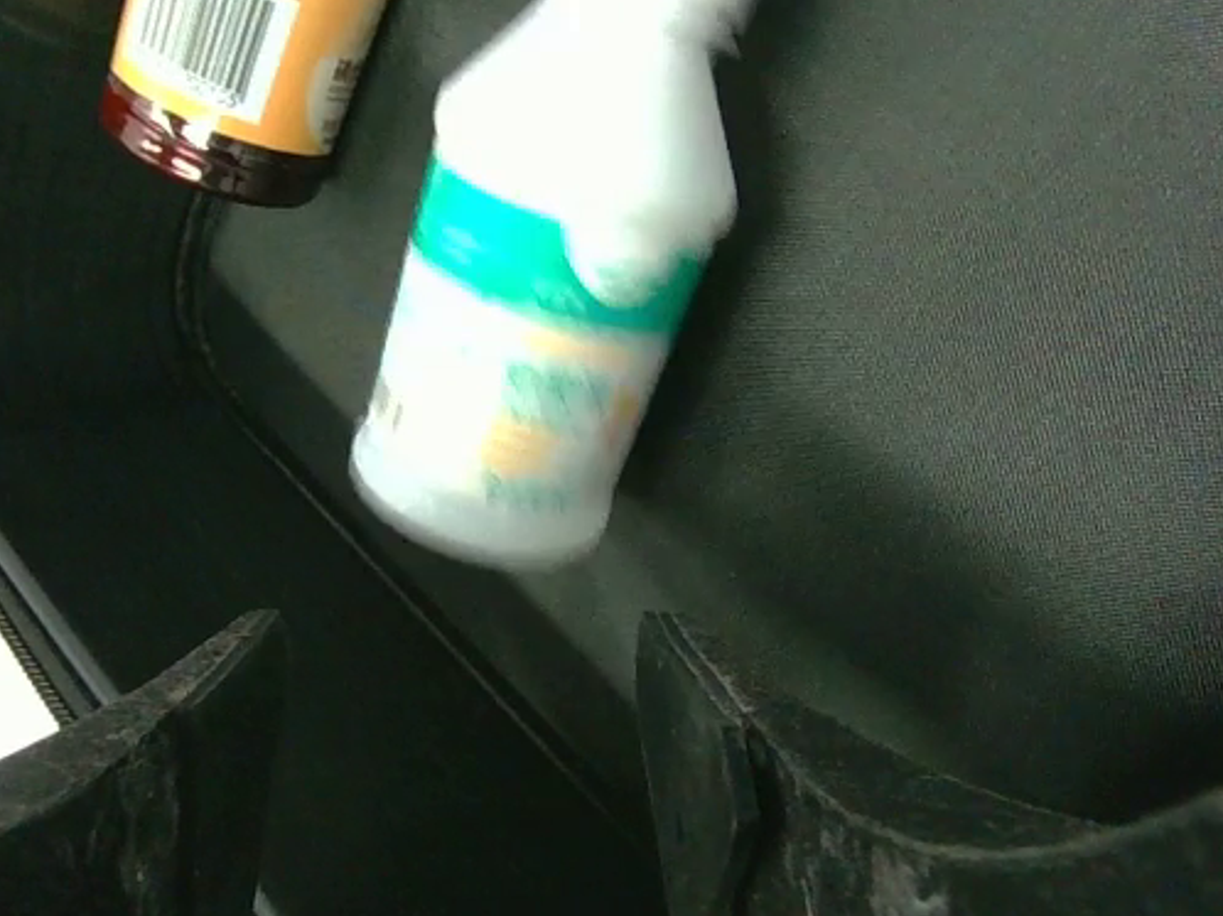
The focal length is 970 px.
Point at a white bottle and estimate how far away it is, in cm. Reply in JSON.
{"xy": [580, 190], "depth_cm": 12.9}
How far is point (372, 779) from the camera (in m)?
0.180
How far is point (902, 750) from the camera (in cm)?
16.1
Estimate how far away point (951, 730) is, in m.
0.155
